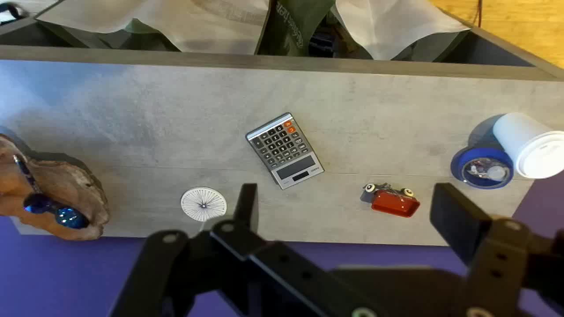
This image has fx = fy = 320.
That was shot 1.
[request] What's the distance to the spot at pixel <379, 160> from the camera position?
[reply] About 67.7 cm
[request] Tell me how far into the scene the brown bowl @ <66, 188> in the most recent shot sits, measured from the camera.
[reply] About 70.5 cm
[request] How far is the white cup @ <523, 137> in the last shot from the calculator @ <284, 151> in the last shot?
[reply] About 41.5 cm
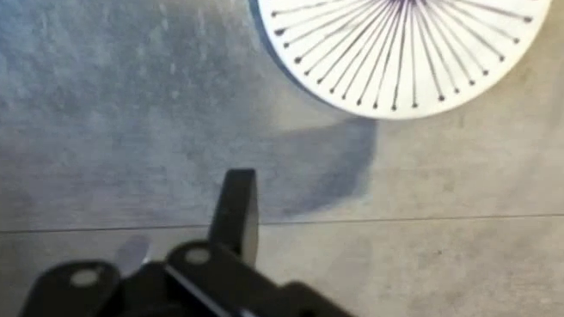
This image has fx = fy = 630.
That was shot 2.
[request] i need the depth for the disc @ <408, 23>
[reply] About 22.1 cm
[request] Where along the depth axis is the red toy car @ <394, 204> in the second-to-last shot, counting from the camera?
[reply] About 69.9 cm
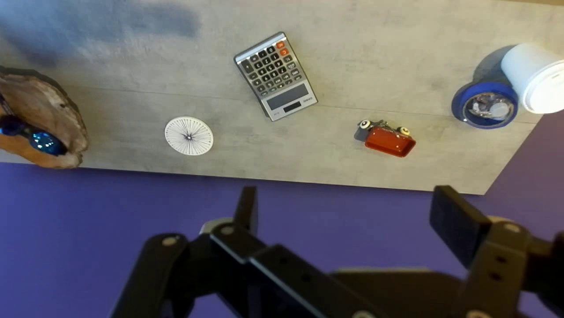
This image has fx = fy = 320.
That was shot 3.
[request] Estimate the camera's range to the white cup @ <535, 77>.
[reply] About 49.5 cm
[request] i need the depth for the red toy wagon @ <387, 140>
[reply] About 66.5 cm
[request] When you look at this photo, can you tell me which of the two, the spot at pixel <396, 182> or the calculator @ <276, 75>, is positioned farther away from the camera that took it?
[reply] The spot at pixel <396, 182>
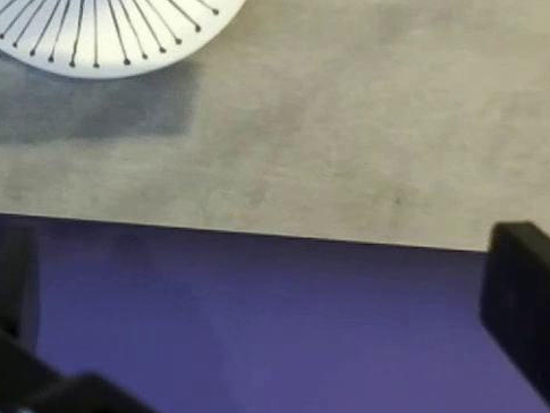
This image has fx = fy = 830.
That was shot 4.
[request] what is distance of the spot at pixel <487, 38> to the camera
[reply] About 28.2 cm
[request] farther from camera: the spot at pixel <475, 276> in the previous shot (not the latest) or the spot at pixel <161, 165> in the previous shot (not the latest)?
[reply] The spot at pixel <161, 165> in the previous shot (not the latest)
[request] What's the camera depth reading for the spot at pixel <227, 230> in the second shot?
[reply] About 12.8 cm
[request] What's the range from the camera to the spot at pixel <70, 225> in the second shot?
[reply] About 27.0 cm
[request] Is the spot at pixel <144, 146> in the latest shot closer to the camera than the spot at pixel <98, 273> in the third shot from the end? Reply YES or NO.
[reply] NO
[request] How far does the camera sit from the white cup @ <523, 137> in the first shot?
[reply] About 54.8 cm
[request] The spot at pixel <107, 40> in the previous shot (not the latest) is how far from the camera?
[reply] About 57.1 cm
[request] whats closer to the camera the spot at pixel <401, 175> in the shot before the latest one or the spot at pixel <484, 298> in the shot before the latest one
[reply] The spot at pixel <484, 298> in the shot before the latest one
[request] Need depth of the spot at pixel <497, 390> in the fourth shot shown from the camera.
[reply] About 33.6 cm
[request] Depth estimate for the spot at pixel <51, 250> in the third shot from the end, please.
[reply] About 27.6 cm
